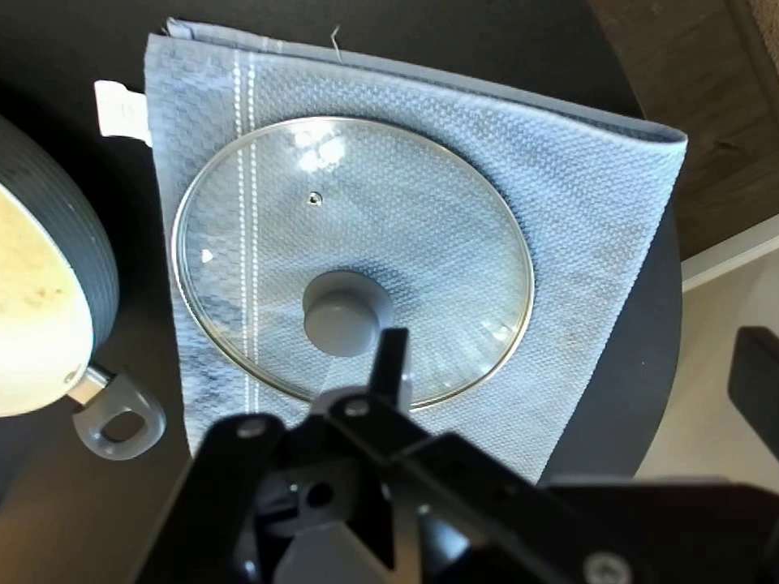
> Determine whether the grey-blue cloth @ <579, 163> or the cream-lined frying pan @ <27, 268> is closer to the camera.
the grey-blue cloth
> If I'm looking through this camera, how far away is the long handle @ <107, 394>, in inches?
17.6 in
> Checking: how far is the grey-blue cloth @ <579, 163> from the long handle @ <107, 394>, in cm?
38.2 cm
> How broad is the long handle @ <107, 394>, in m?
0.071 m
